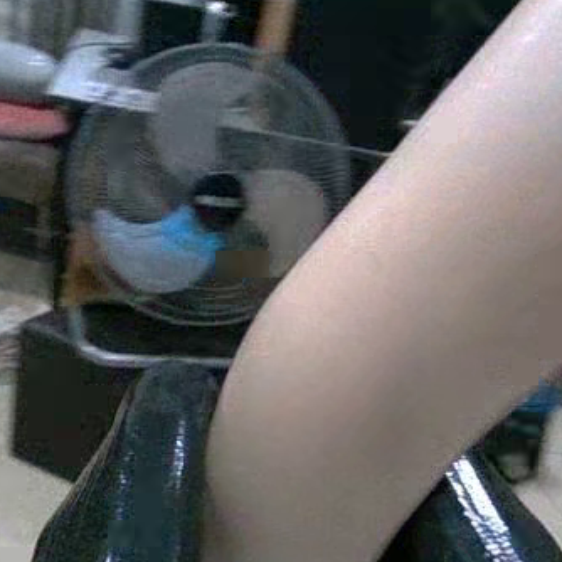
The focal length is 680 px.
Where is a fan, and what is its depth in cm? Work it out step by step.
Position in the image: (209, 170)
Edges: (110, 286), (292, 67)
Size in pixels = √((292 - 110)² + (286 - 67)²) = 285 px
Actual size ≈ 41.7 cm
Depth = focal length · actual size / size in pixels = 680 · 41.7 / 285 = 99.5 cm
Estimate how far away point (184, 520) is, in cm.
5.7
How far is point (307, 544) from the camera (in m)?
0.065
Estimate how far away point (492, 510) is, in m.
0.062
